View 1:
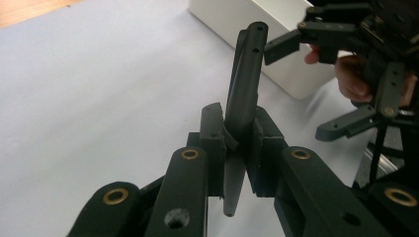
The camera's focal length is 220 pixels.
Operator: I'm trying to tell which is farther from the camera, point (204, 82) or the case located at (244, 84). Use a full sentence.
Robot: Given point (204, 82) and the case located at (244, 84), the farther one from the lens is point (204, 82).
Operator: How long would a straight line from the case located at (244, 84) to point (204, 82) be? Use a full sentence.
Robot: Taking depth into account, the case located at (244, 84) and point (204, 82) are 9.3 inches apart.
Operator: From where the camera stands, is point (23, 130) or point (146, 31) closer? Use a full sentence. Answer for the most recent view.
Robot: In the depth comparison of point (23, 130) and point (146, 31), the closer one is point (23, 130).
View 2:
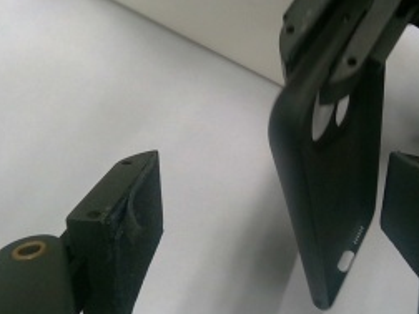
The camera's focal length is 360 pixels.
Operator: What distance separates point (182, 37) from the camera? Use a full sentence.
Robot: From the lens, point (182, 37) is about 13.5 inches away.
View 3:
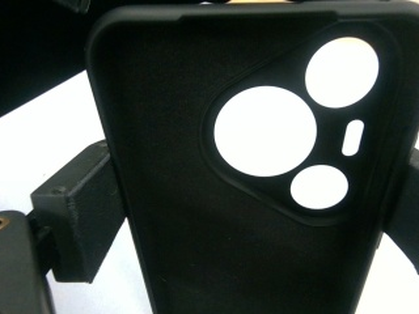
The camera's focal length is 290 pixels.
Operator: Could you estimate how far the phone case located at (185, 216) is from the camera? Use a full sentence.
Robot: From the lens, the phone case located at (185, 216) is about 3.3 inches away.
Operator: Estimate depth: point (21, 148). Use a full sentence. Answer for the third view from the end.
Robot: From the look of it, point (21, 148) is 8.8 inches from the camera.
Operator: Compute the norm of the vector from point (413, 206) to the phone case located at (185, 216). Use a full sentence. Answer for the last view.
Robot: A straight line from point (413, 206) to the phone case located at (185, 216) would be 2.4 inches long.
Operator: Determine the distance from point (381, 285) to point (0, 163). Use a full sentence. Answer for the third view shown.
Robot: From point (381, 285) to point (0, 163) it is 15.5 inches.
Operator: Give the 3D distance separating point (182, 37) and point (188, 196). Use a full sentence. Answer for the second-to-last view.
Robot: Measured in 3D, the distance from point (182, 37) to point (188, 196) is 6.4 inches.
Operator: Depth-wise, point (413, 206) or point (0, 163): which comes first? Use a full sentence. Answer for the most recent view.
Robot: Checking point (413, 206) against point (0, 163), the one with less depth is point (413, 206).
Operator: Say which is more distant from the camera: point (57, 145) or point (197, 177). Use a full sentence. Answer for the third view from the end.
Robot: Of point (57, 145) and point (197, 177), the more distant from the viewpoint is point (57, 145).
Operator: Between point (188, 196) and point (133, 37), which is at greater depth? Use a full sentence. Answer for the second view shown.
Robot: Looking at point (188, 196) and point (133, 37), the one further back is point (133, 37).
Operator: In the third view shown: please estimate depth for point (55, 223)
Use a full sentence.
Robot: The camera depth at point (55, 223) is 2.5 inches.
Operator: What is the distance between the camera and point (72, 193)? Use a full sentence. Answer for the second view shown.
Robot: In camera coordinates, point (72, 193) has a depth of 9.6 inches.
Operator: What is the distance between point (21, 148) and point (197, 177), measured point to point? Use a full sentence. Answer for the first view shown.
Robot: distance from point (21, 148) to point (197, 177) is roughly 9.9 inches
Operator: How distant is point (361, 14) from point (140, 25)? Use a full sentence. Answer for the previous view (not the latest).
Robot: A string stretched from point (140, 25) to point (361, 14) would measure 9.9 inches.
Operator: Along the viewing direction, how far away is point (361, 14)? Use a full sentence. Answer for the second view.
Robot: Along the camera's viewing axis, point (361, 14) is 4.9 inches out.
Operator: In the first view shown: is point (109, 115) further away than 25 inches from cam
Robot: No
